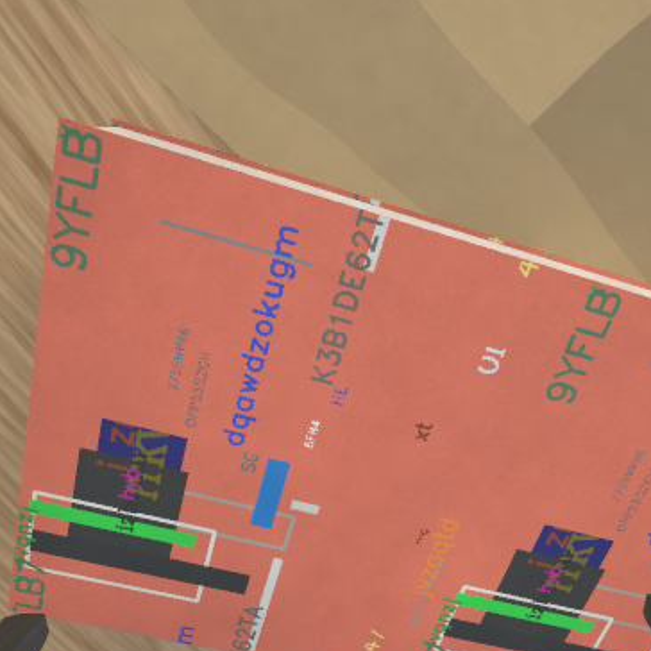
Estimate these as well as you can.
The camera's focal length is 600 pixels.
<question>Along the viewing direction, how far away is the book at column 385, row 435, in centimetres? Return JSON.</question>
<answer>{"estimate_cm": 14.9}</answer>
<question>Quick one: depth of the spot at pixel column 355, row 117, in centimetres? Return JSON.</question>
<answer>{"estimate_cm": 15.6}</answer>
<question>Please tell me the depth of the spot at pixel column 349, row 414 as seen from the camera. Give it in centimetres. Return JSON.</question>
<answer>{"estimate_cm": 14.7}</answer>
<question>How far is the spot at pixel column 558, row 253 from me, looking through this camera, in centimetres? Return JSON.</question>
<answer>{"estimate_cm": 16.6}</answer>
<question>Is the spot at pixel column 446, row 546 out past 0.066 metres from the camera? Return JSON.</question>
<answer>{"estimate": true}</answer>
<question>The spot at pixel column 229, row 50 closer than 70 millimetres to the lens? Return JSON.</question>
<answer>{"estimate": false}</answer>
